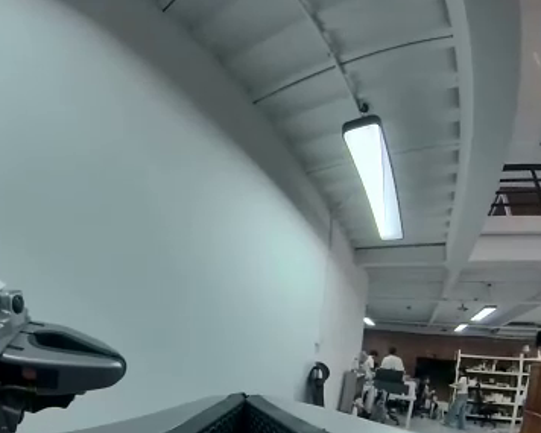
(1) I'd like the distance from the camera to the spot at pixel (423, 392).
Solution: 408.5 cm
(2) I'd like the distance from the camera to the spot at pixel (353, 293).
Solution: 281.9 cm
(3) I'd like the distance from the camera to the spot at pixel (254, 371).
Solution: 102.4 cm
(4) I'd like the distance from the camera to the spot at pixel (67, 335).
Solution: 15.1 cm
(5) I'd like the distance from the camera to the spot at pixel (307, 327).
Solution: 160.4 cm
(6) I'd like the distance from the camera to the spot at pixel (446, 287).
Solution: 313.0 cm
